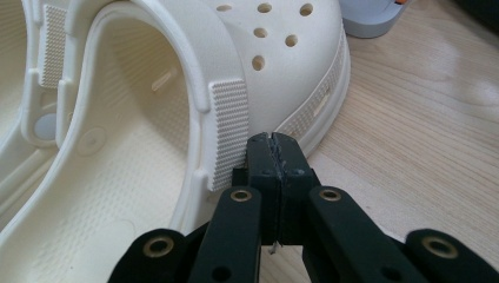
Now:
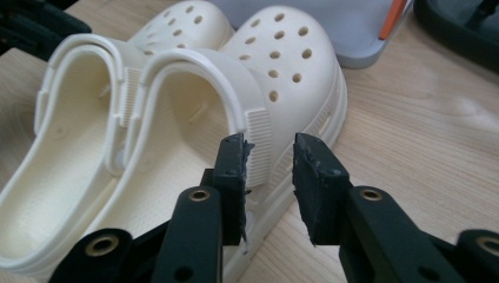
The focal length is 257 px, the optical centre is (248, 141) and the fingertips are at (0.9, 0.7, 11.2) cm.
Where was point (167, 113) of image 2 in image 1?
[116, 77]
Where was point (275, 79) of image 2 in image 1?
[263, 40]
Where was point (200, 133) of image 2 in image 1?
[167, 107]
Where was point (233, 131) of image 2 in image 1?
[193, 109]
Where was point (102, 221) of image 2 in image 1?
[31, 212]
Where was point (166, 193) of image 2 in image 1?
[119, 181]
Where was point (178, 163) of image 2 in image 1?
[135, 143]
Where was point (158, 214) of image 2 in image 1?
[107, 206]
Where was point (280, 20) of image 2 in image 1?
out of view
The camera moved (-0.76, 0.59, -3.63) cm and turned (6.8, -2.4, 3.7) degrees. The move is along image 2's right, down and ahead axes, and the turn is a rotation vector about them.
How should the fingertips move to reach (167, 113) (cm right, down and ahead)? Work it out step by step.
Match in image 1: (116, 77)
Lens distortion: small
With the camera's turn undone = (116, 77) rotated by (-6.8, 2.4, -3.7) degrees = (129, 117)
Shift in x = 129 - 167 = -38 px
Pixels from centre = 129 - 248 = -119 px
Depth = (focal length × move right - pixels from centre × move ahead) / shift = (257 × (-0.76) - (-119) × (-3.63)) / (-38) = (-195.32 - 431.97) / (-38) = -627.29 / (-38) = 16.5 cm
Right of the camera = (x - centre x) × depth / focal length = (167 - 248) × 16.5 / 257 = -5.2 cm
Down from the camera = (y - centre y) × depth / focal length = (113 - 141) × 16.5 / 257 = -1.8 cm
Offset = (right, down, depth) - fingertips = (-5.2, -1.8, 16.5) - (0.9, 0.7, 11.2) = (-6.1, -2.5, 5.3) cm
Would the fingertips close on that exact spot? no
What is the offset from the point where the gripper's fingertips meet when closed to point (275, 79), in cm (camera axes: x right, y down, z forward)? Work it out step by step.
Match in image 1: (263, 40)
Lens distortion: small
With the camera's turn undone = (263, 40) rotated by (-6.8, 2.4, -3.7) degrees = (268, 72)
Shift in x = 268 - 275 = -7 px, too small to triangulate
Estimated depth ≈ 15.8 cm
Right of the camera = (x - centre x) × depth / focal length = (275 - 248) × 15.8 / 257 = 1.7 cm
Down from the camera = (y - centre y) × depth / focal length = (79 - 141) × 15.8 / 257 = -3.8 cm
Offset = (right, down, depth) - fingertips = (1.7, -3.8, 15.8) - (0.9, 0.7, 11.2) = (0.8, -4.5, 4.6) cm
Would the fingertips close on that exact spot? no
